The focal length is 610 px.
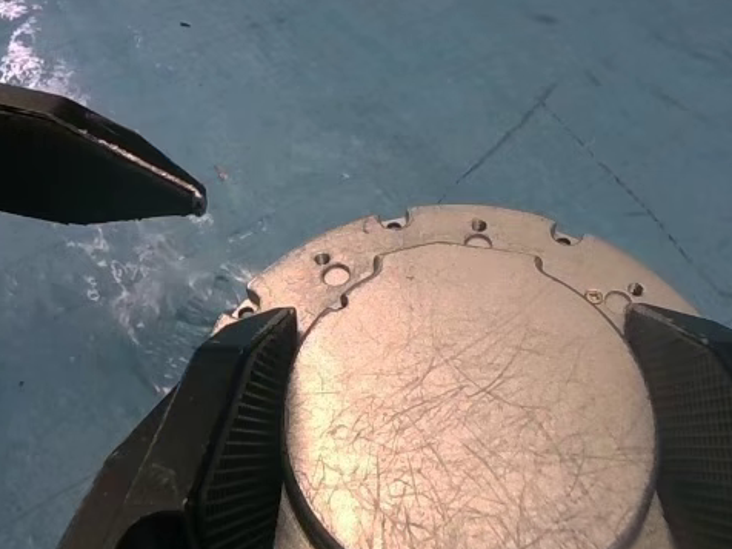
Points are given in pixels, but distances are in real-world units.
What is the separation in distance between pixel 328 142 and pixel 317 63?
0.149 ft

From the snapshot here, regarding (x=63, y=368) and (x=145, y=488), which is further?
(x=63, y=368)

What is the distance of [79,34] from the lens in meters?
0.249

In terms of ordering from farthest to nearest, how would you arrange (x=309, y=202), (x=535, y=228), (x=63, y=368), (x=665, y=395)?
(x=309, y=202) → (x=63, y=368) → (x=535, y=228) → (x=665, y=395)

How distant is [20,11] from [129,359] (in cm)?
19.2

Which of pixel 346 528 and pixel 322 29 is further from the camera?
pixel 322 29

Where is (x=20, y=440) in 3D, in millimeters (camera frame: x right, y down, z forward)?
(-80, 38, 144)

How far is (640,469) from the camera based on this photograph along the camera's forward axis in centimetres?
8.5

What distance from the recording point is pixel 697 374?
8.0 centimetres

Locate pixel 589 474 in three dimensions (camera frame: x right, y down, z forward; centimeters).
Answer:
(3.1, 2.8, 8.4)

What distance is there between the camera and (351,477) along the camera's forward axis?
8.5 cm

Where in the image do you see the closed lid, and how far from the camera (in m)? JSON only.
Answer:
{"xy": [466, 395], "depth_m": 0.092}

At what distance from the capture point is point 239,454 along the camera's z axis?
7.5 cm

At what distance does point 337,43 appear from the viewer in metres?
0.238

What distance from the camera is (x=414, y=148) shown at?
0.200 metres

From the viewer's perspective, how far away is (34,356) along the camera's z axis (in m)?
0.158

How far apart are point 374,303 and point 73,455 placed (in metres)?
0.085
